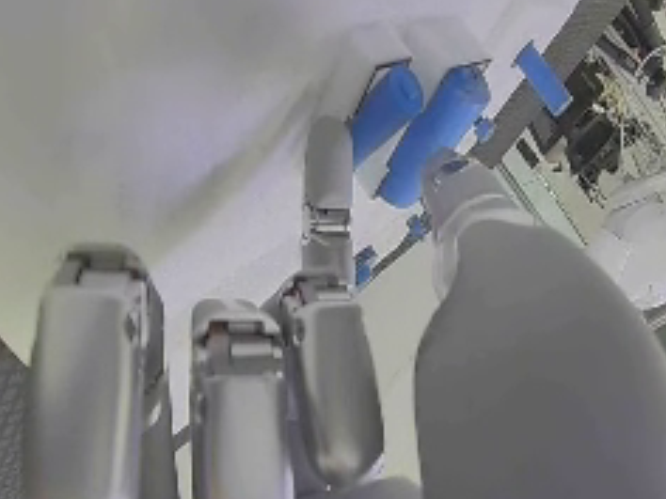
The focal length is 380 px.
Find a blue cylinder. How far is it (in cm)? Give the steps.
Position in the image: (396, 97)
Opposite edges: (353, 141), (417, 77)
Span in pixels = √((417 - 353)² + (141 - 77)²) = 91 px
Actual span ≈ 2.7 cm
Depth = focal length × actual span / span in pixels = 380 × 2.7 / 91 = 11.3 cm
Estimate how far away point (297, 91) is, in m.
0.111
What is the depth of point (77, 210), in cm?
7.3
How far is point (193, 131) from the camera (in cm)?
8.9
